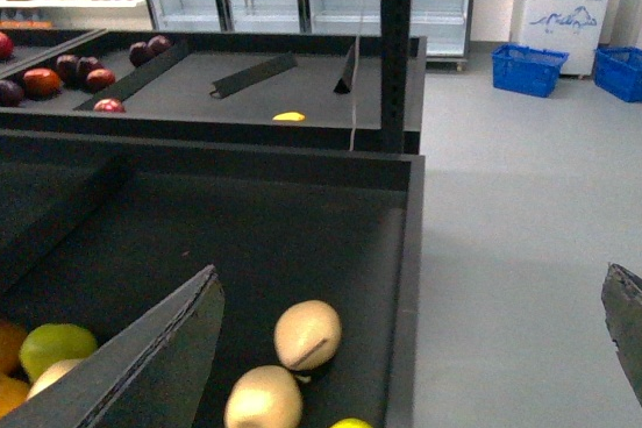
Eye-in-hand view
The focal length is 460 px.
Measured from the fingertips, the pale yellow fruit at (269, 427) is 16.7 in away.
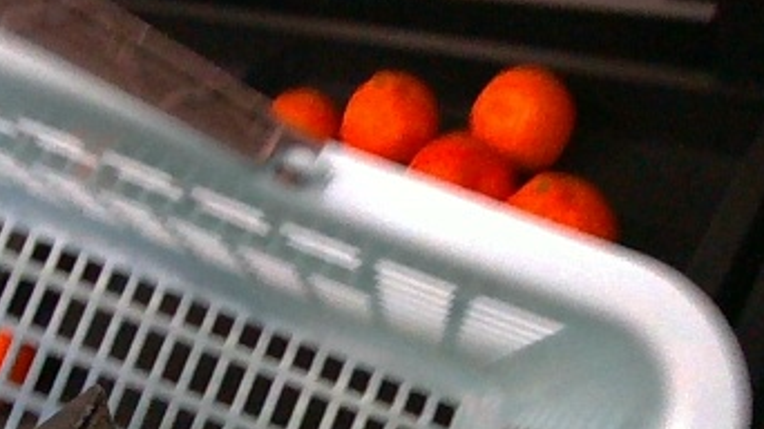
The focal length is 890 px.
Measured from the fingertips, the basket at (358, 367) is 12.9 in away.
